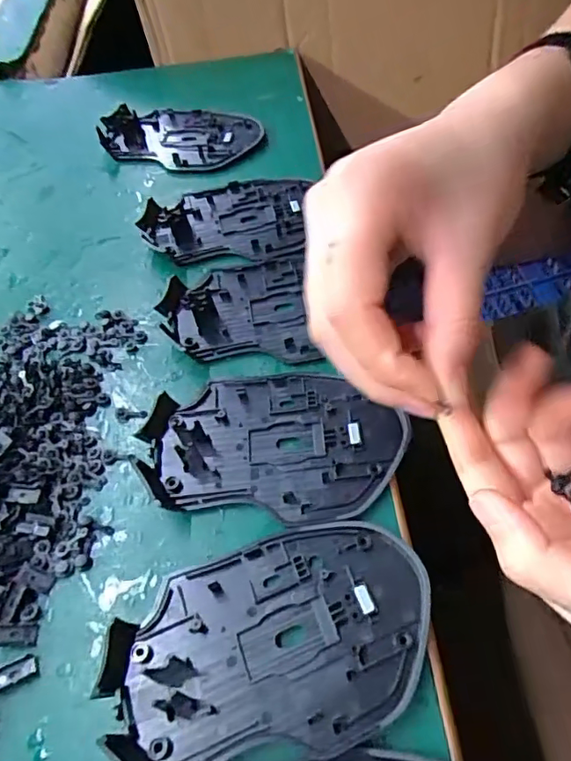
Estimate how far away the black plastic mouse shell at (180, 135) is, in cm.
40.0
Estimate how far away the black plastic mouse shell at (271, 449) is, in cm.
24.7
